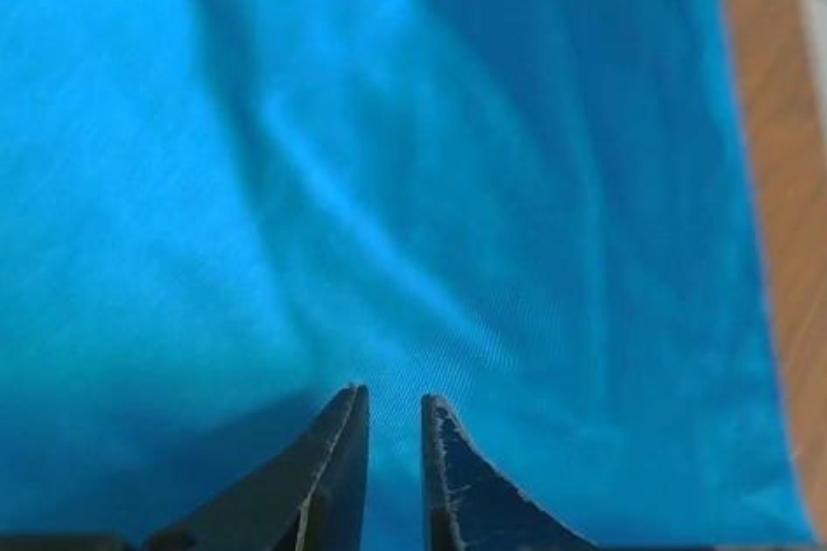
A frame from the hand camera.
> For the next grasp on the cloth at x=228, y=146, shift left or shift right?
left
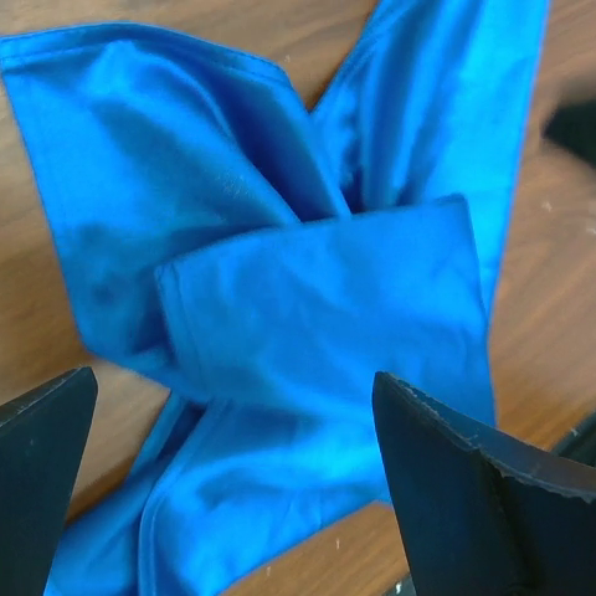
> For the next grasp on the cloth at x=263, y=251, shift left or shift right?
right
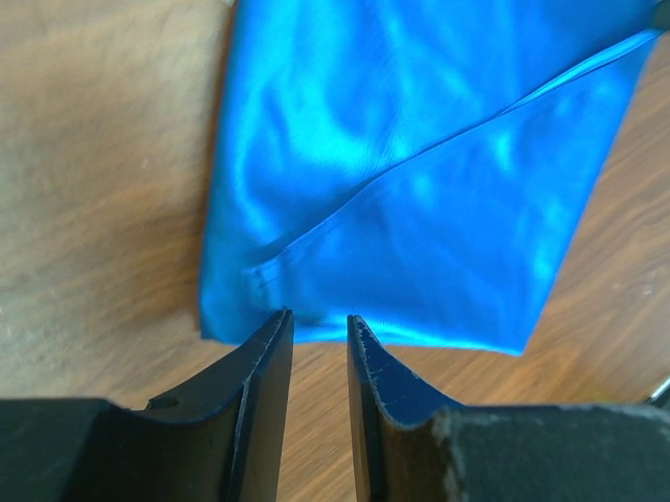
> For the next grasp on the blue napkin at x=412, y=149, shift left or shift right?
right
